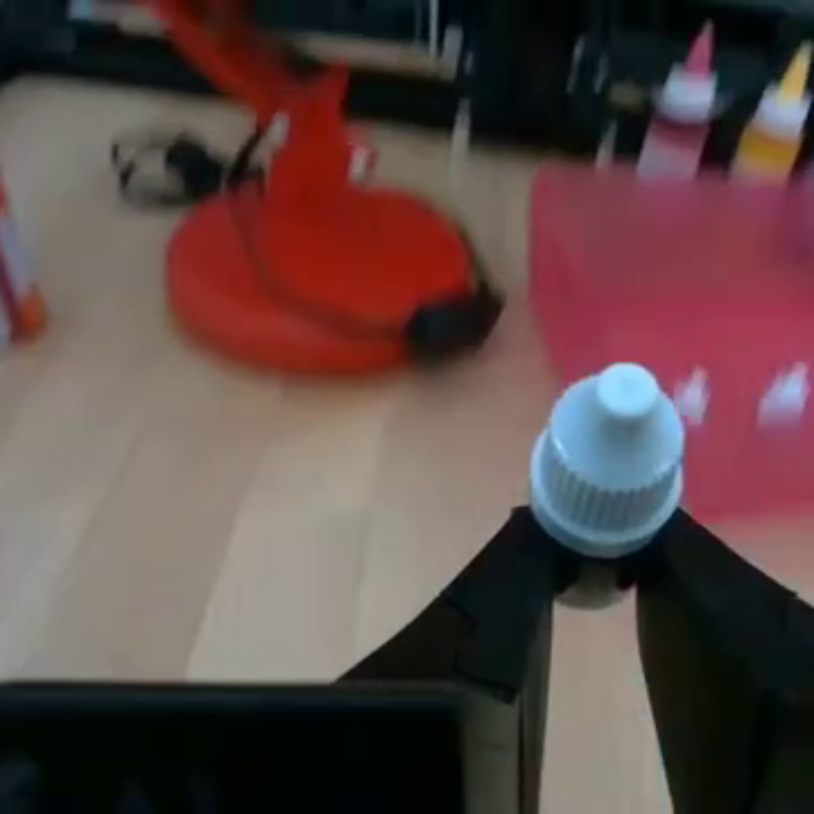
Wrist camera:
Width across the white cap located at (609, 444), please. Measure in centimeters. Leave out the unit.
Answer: 1.7
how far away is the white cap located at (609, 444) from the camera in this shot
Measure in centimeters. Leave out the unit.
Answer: 7.7
